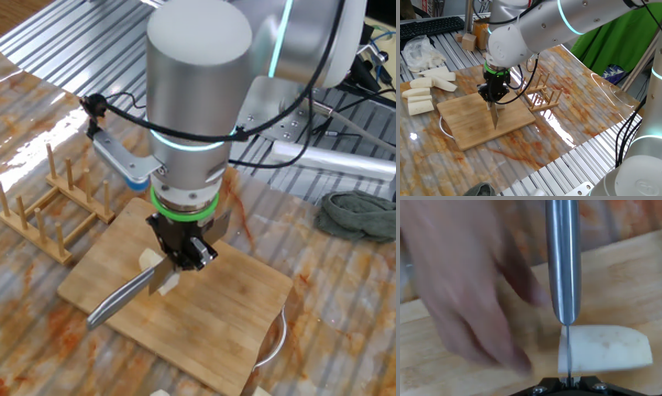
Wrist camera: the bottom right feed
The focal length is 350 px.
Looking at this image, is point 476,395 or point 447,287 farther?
point 476,395

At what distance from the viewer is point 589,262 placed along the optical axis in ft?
1.057

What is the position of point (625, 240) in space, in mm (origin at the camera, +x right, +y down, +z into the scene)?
(89, -54, 319)

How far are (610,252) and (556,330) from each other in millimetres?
88

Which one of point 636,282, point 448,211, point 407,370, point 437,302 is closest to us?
point 448,211

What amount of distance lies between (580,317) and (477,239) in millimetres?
130

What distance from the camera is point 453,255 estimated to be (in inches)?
9.40

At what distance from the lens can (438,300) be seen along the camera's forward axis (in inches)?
10.13

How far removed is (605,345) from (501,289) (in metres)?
0.124

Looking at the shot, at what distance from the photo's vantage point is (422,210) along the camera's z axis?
0.751ft

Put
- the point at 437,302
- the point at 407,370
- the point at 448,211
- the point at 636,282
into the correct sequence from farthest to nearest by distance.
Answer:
the point at 407,370 → the point at 636,282 → the point at 437,302 → the point at 448,211

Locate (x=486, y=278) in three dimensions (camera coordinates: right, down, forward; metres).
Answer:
(-0.030, -0.014, 0.247)

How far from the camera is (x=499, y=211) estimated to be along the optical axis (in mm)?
348

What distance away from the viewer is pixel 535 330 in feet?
1.080

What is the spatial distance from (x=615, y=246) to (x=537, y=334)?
11.0 cm

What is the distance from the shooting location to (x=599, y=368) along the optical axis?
0.255 meters

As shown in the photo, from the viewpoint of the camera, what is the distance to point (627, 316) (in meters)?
0.318

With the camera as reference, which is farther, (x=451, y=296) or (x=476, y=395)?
(x=476, y=395)

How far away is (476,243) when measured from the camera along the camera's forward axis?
0.789ft

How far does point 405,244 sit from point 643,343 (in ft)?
0.814

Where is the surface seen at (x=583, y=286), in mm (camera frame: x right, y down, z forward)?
(49, -10, 323)

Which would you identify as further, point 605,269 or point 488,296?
point 605,269

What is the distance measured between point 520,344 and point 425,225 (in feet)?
0.477
